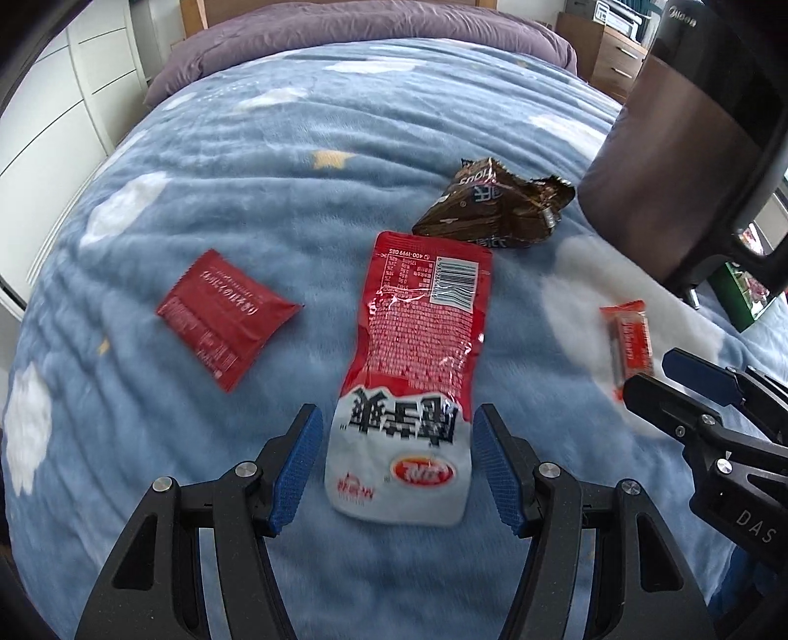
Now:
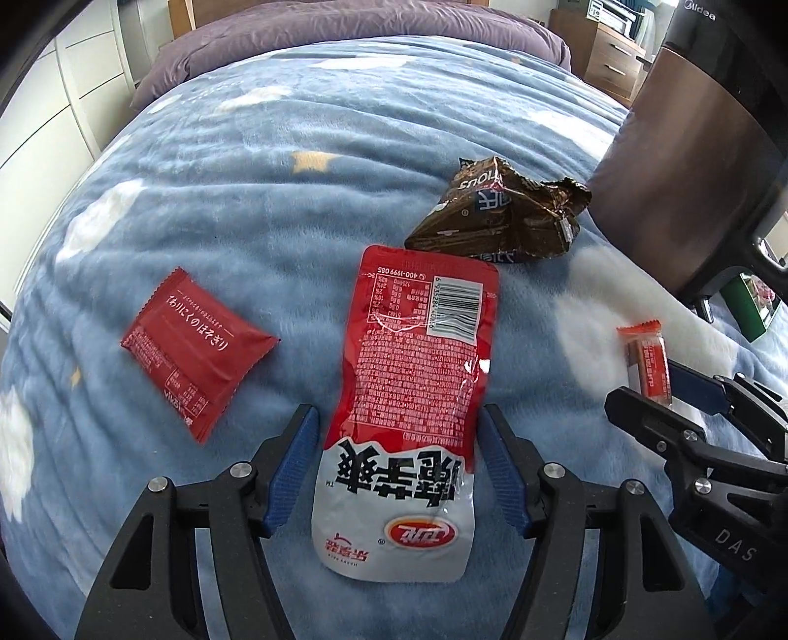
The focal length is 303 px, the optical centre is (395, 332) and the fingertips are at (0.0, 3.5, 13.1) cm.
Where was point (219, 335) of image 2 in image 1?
[249, 302]
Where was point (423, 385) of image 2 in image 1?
[426, 343]
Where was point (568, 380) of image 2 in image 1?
[554, 347]
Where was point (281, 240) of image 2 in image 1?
[305, 226]
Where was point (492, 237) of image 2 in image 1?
[486, 225]
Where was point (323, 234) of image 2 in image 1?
[342, 222]
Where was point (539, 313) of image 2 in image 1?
[526, 290]
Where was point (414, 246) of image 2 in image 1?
[420, 232]
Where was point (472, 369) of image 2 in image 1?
[468, 331]
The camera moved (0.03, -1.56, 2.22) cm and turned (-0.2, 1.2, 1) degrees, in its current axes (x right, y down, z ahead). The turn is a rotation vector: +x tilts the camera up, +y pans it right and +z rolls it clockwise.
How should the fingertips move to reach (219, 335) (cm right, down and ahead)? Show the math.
Match in image 1: (249, 302)
Lens distortion: too large to triangulate
Depth ≈ 11.5 cm
Right of the camera ≈ -7.6 cm
Down from the camera ≈ 0.1 cm
Offset = (right, down, depth) - fingertips = (-7.6, 0.1, 11.5) - (0.0, 3.5, 13.1) = (-7.6, -3.4, -1.6) cm
Is that point where the fingertips would close? no
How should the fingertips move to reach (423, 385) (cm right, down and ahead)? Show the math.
Match in image 1: (426, 343)
Lens distortion: small
With the camera's turn undone = (426, 343) rotated by (0.2, -1.2, -1) degrees = (420, 341)
Shift in y = 341 - 385 = -44 px
Pixels from centre = 341 - 332 = 9 px
Depth = (focal length × move down - pixels from centre × move ahead) / shift = (303 × (-1.56) - 9 × 2.22) / (-44) = (-472.68 - 19.98) / (-44) = -492.66 / (-44) = 11.2 cm
Right of the camera = (x - centre x) × depth / focal length = (423 - 395) × 11.2 / 303 = 1.0 cm
Down from the camera = (y - centre y) × depth / focal length = (385 - 332) × 11.2 / 303 = 2.0 cm
Offset = (right, down, depth) - fingertips = (1.0, 2.0, 11.2) - (0.0, 3.5, 13.1) = (1.0, -1.5, -1.9) cm
Is that point where the fingertips would close? no
